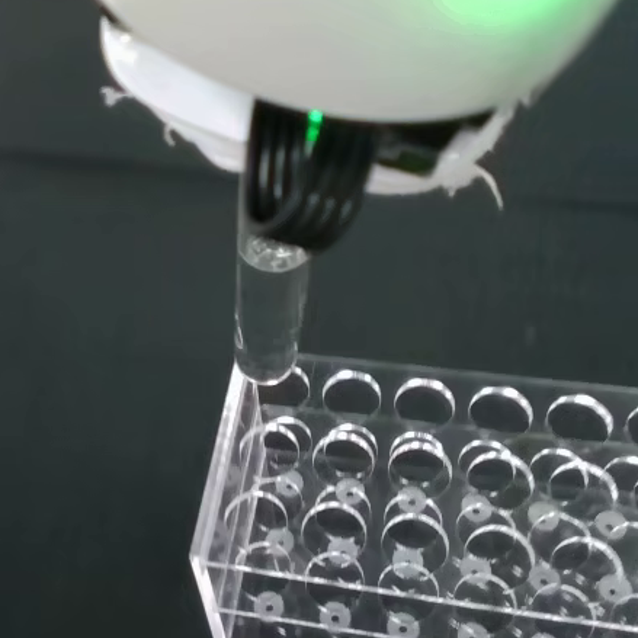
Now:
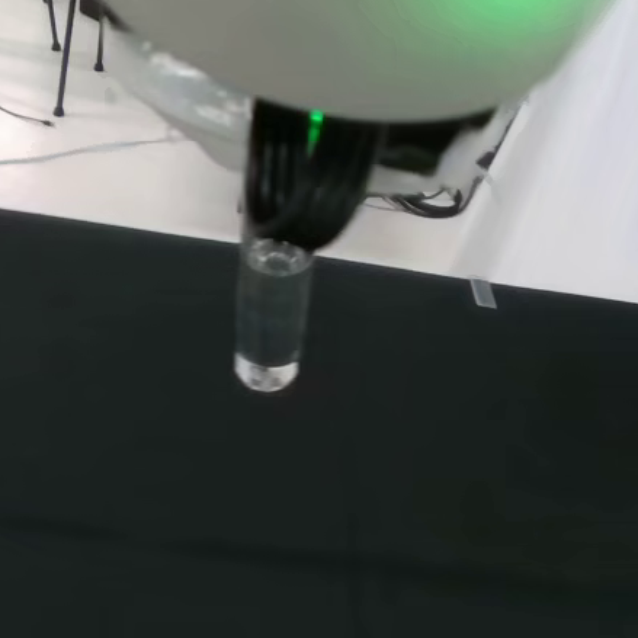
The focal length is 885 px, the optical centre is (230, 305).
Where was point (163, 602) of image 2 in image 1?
out of view
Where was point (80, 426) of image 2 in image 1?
out of view
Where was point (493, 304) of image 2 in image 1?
out of view
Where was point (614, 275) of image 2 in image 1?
out of view
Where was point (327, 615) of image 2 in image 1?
out of view
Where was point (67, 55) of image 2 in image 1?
out of view
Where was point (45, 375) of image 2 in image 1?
out of view
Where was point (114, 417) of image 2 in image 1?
out of view
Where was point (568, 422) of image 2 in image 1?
out of view
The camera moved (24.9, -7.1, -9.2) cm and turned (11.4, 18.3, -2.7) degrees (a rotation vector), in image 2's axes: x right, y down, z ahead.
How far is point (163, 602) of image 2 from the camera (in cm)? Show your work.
Match in image 1: out of view, so can't triangulate
Estimated depth ≈ 53.3 cm
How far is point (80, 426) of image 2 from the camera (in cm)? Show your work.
Match in image 1: out of view, so can't triangulate
Estimated depth ≈ 63.1 cm
